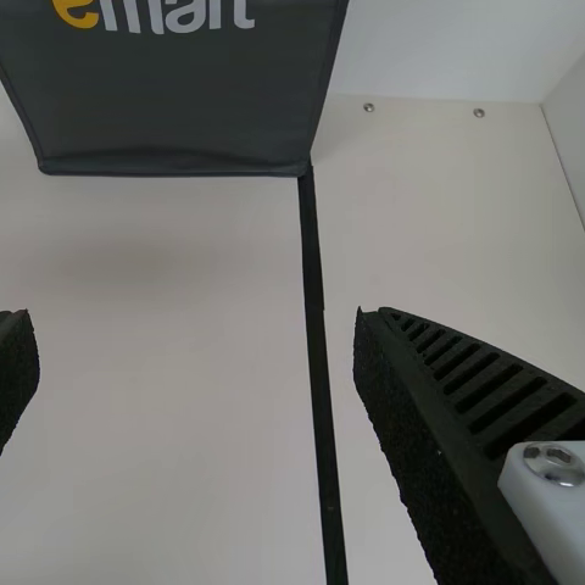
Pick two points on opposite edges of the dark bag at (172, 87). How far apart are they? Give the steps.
True size ≈ 28.9 cm
Opposite edges: (5, 87), (326, 87)
Size in the image = 326 - 5 = 321 px
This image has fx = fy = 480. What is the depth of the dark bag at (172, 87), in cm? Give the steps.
Depth = focal length × true size / size in the image = 480 × 28.9 / 321 = 43.2 cm
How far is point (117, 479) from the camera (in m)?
0.398
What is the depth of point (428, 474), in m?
0.076
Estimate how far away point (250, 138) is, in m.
0.484
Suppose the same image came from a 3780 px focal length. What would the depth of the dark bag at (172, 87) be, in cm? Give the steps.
Depth = focal length × true size / size in the image = 3780 × 28.9 / 321 = 340.3 cm
